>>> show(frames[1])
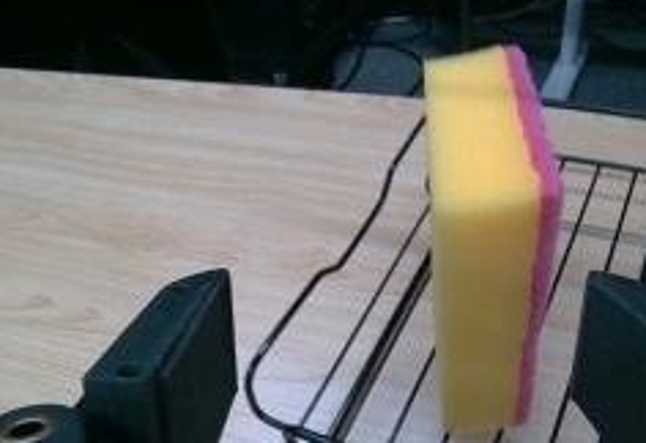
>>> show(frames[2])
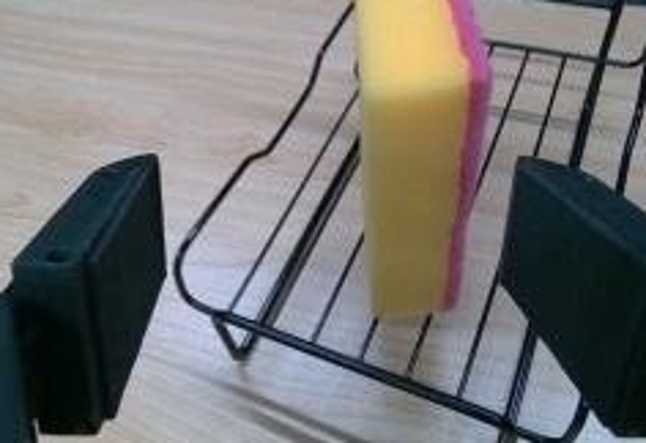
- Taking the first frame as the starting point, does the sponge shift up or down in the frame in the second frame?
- up
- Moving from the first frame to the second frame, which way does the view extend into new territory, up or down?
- down
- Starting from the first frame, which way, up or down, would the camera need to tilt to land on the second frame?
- down
